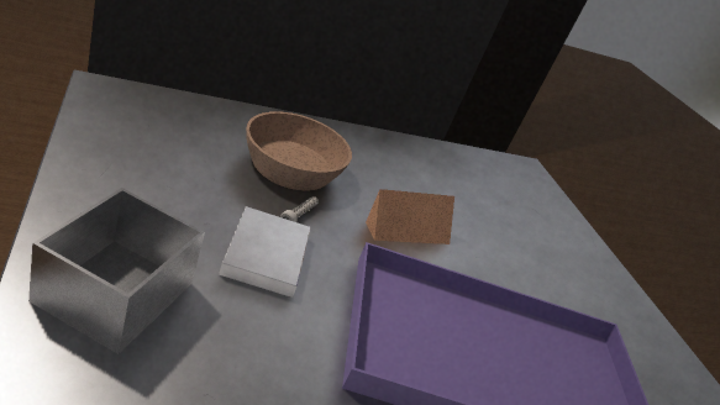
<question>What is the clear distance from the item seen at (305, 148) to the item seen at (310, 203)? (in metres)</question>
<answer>0.02</answer>
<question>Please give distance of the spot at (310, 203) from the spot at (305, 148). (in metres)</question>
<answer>0.14</answer>
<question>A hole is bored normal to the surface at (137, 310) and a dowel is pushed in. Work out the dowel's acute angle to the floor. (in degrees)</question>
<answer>0</answer>
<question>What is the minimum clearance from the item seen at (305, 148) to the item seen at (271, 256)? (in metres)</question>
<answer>0.07</answer>
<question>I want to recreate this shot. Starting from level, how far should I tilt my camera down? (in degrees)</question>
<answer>32</answer>
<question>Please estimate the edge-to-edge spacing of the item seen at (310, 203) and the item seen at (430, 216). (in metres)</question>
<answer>0.07</answer>
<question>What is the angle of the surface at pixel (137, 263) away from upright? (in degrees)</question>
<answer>89</answer>
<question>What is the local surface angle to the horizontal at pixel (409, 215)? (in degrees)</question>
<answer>57</answer>
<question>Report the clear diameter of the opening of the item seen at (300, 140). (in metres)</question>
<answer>0.14</answer>
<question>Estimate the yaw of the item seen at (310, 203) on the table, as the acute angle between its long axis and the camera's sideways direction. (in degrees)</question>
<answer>61</answer>
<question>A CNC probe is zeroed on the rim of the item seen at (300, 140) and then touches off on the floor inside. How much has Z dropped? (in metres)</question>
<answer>0.04</answer>
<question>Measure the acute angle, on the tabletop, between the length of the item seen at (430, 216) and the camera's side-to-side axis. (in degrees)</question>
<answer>19</answer>
